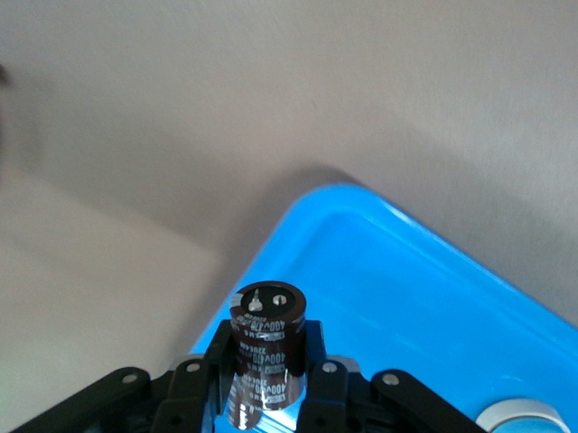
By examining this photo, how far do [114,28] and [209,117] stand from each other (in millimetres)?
75

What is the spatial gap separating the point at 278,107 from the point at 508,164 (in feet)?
0.462

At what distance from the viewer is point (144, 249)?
25.8 centimetres

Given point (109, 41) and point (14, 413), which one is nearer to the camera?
point (109, 41)

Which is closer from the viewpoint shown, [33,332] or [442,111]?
[442,111]

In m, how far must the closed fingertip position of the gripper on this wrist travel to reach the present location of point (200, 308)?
0.124

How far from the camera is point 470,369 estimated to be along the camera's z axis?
0.260 metres

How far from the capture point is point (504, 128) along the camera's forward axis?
0.199 metres

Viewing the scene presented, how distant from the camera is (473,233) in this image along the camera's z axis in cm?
22.4

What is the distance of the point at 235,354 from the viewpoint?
5.70 inches

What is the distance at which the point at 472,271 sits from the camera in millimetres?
203

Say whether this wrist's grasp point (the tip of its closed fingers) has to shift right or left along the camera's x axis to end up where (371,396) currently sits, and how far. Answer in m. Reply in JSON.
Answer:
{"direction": "right", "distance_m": 0.035}

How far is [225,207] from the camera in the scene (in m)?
0.239

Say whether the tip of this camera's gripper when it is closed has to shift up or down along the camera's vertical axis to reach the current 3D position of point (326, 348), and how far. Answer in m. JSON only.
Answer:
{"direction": "down", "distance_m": 0.036}

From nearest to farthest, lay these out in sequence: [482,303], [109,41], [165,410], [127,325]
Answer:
[165,410] → [109,41] → [482,303] → [127,325]

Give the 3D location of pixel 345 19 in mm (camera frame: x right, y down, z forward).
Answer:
(29, -110, 190)

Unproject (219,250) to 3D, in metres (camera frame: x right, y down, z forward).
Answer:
(-0.052, 0.022, 0.251)

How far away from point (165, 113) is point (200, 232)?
82 millimetres

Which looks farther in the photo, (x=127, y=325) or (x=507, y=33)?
(x=127, y=325)

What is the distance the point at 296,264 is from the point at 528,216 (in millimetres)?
150

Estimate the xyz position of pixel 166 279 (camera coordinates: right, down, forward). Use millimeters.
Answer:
(-95, 45, 266)

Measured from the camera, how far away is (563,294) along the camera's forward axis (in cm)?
23.1

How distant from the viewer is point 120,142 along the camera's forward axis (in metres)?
0.231

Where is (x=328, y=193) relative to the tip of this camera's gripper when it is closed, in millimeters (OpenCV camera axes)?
(30, -77, 29)

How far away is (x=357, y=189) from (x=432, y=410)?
11.9 cm

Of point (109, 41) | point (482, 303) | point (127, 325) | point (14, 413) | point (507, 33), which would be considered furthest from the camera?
point (14, 413)

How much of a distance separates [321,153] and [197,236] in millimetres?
105
